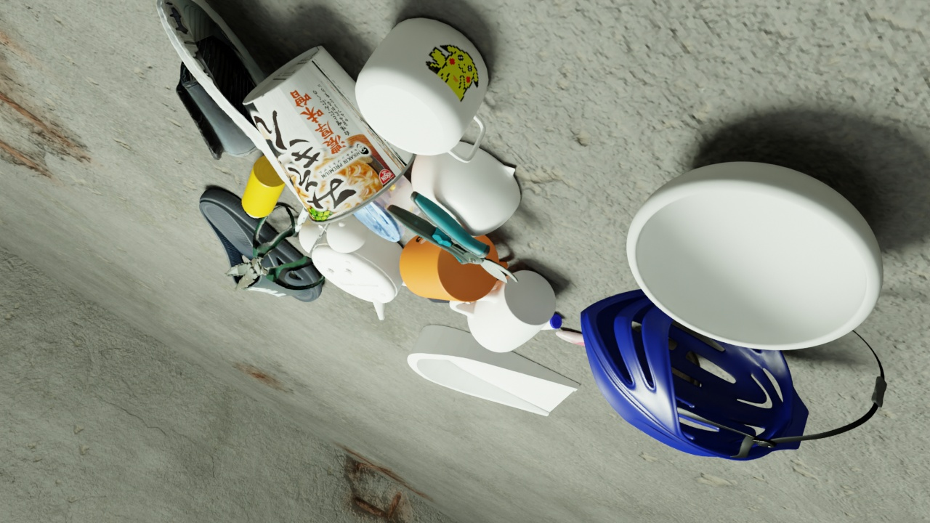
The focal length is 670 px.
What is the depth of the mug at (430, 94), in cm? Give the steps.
Edges: (422, 17), (422, 155)
Physical size ≈ 11.1 cm
Size in pixels = 155 - 17 = 138 px
Depth = focal length * physical size / size in pixels = 670 * 11.1 / 138 = 53.9 cm
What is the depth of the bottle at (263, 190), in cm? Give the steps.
Edges: (268, 160), (248, 215)
Physical size ≈ 7.6 cm
Size in pixels = sqrt((268 - 248)^2 + (215 - 160)^2) = 59 px
Depth = focal length * physical size / size in pixels = 670 * 7.6 / 59 = 86.3 cm
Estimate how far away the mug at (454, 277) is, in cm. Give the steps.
Edges: (399, 266), (507, 266)
Physical size ≈ 12.2 cm
Size in pixels = 507 - 399 = 108 px
Depth = focal length * physical size / size in pixels = 670 * 12.2 / 108 = 75.7 cm
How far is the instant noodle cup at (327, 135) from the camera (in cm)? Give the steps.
Edges: (276, 71), (373, 200)
Physical size ≈ 14.8 cm
Size in pixels = sqrt((373 - 276)^2 + (200 - 71)^2) = 161 px
Depth = focal length * physical size / size in pixels = 670 * 14.8 / 161 = 61.6 cm
